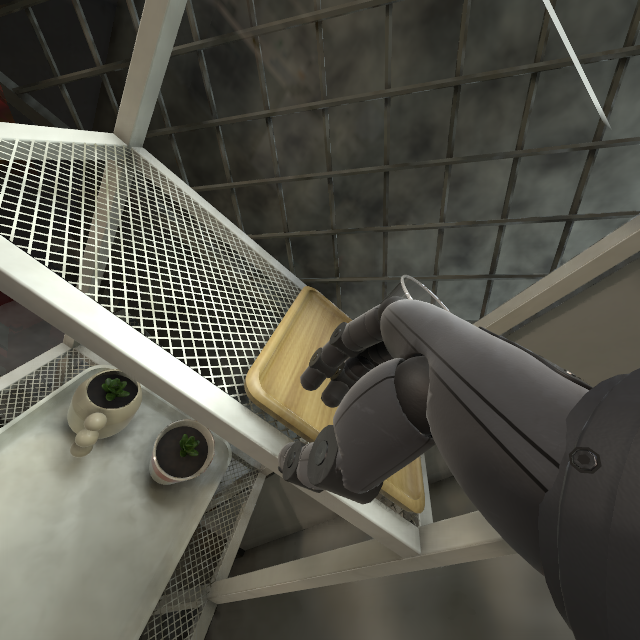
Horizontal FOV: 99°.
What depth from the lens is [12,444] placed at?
0.41m

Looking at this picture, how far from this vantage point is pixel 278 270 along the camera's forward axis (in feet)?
1.20

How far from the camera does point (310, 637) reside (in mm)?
562

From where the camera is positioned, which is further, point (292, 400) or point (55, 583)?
point (55, 583)

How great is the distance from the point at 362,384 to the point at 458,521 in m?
0.21

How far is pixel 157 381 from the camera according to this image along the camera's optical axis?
18.1 cm

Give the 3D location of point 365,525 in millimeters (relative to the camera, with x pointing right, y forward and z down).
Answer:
(37, 219, 166)

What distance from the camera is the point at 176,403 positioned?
189mm

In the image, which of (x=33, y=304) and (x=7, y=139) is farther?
(x=7, y=139)

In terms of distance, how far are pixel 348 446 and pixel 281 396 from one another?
0.464 feet

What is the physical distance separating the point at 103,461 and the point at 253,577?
0.32m

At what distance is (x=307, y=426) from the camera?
0.692 ft

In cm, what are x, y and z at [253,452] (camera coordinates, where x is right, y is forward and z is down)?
(-4.9, 20.0, 9.8)

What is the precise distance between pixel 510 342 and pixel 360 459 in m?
0.06

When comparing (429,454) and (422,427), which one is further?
(429,454)

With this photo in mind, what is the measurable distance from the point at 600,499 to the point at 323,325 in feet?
0.99

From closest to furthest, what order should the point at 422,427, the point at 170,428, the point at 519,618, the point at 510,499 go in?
1. the point at 510,499
2. the point at 422,427
3. the point at 519,618
4. the point at 170,428

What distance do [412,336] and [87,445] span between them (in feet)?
1.68

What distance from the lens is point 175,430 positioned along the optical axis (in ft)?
1.65

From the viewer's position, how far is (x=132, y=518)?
1.467ft

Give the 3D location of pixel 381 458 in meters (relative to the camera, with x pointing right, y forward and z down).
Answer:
(0.020, 0.086, 0.044)

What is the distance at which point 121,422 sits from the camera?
1.490 feet

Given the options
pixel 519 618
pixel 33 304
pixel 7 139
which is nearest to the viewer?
pixel 33 304
